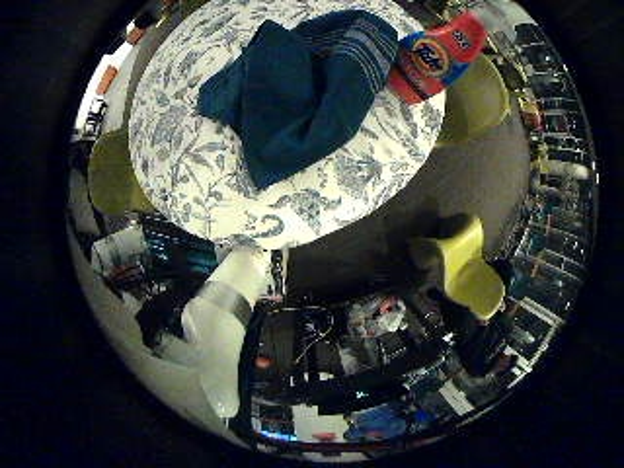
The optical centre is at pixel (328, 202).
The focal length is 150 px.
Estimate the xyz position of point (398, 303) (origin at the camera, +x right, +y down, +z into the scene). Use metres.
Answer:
(0.472, 0.773, 0.845)

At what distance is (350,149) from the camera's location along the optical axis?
24.7 centimetres

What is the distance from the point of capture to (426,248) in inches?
40.51

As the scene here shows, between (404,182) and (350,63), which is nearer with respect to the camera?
(350,63)

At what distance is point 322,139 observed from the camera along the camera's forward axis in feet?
0.545

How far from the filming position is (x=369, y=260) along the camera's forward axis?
3.902 feet

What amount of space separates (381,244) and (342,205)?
3.583 feet

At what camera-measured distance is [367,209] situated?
0.266m

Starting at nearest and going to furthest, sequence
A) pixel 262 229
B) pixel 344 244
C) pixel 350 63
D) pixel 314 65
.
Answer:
pixel 350 63 < pixel 314 65 < pixel 262 229 < pixel 344 244

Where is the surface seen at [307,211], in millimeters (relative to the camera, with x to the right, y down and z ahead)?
(-44, 28, 248)

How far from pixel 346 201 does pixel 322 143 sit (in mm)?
119

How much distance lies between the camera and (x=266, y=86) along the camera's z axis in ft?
0.428

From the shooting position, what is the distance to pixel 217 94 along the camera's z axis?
6.48 inches

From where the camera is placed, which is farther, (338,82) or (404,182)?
(404,182)

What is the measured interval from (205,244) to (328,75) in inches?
16.93

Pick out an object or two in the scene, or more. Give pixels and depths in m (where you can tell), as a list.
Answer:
- floral tablecloth (186,137)
- dark teal cloth (297,88): 0.143 m
- orange-red spray bottle (437,55)

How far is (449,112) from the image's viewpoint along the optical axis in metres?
0.502

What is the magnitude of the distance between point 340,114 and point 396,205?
1150 mm
